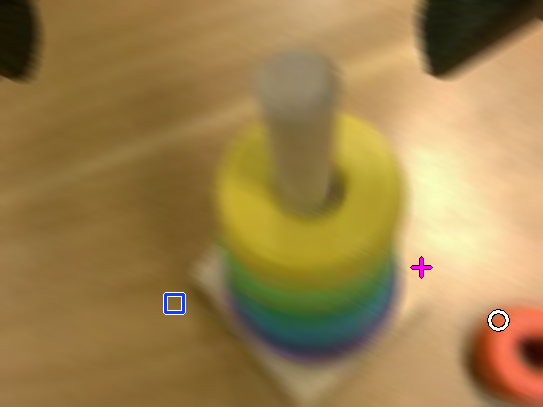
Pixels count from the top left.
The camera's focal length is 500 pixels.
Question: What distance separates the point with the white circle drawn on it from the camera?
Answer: Roughly 22.6 centimetres from the viewpoint.

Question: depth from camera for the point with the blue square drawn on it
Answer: Roughly 25.9 centimetres from the viewpoint.

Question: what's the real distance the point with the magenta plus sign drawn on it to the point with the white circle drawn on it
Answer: Around 4.3 centimetres.

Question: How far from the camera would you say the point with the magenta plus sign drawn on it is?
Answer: It's 25.4 centimetres away.

